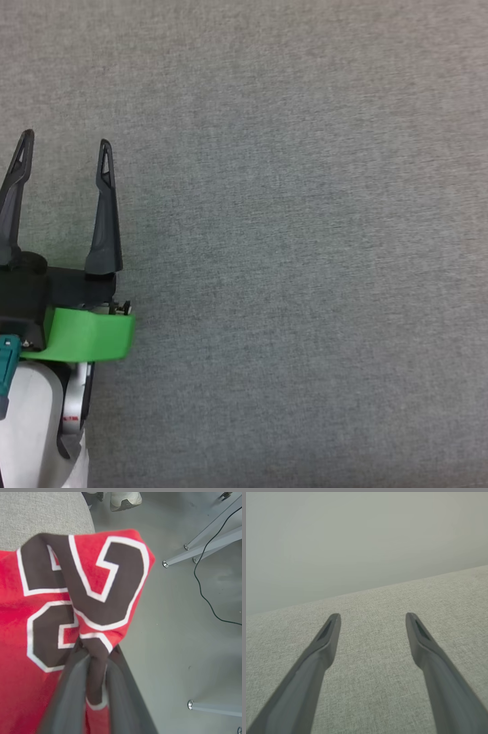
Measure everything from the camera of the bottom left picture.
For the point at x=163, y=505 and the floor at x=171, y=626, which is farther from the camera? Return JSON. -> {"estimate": "point at x=163, y=505"}
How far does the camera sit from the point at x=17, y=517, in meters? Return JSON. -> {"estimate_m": 0.172}
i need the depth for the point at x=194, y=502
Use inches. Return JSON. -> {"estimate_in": 50.6}
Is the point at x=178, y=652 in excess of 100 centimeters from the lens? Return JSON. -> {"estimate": false}
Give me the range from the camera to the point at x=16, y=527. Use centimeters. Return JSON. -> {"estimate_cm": 16.8}
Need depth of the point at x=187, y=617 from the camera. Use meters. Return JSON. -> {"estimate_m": 0.963}
